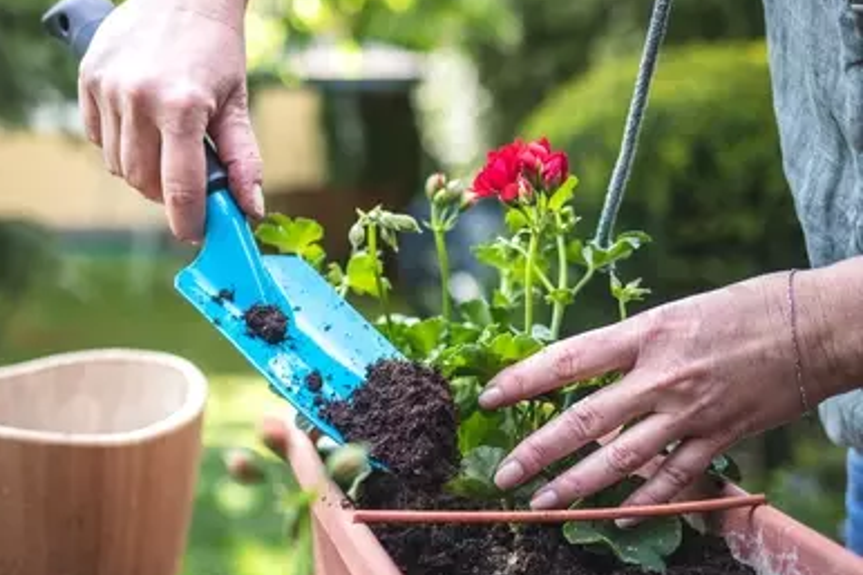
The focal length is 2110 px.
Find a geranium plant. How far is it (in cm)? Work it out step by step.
Pixel: (499, 318)
Endpoints: (428, 180), (656, 569)
Apparent size = √((656 - 428)² + (569 - 180)²) = 451 px
Physical size ≈ 23.2 cm
Distance from the camera = focal length · physical size / apparent size = 2110 · 23.2 / 451 = 108.5 cm
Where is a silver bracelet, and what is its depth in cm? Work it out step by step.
Pixel: (797, 347)
Endpoints: (790, 271), (805, 415)
Apparent size = √((805 - 790)² + (415 - 271)²) = 145 px
Physical size ≈ 6.5 cm
Distance from the camera = focal length · physical size / apparent size = 2110 · 6.5 / 145 = 94.6 cm
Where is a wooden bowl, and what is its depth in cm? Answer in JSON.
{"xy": [16, 493], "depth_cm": 109.9}
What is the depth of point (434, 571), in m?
1.005
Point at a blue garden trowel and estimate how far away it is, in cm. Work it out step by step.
Pixel: (258, 276)
Endpoints: (61, 3), (343, 441)
Apparent size = √((343 - 61)² + (441 - 3)²) = 521 px
Physical size ≈ 26.2 cm
Distance from the camera = focal length · physical size / apparent size = 2110 · 26.2 / 521 = 106.1 cm
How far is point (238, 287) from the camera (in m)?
1.066
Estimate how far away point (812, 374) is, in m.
0.950
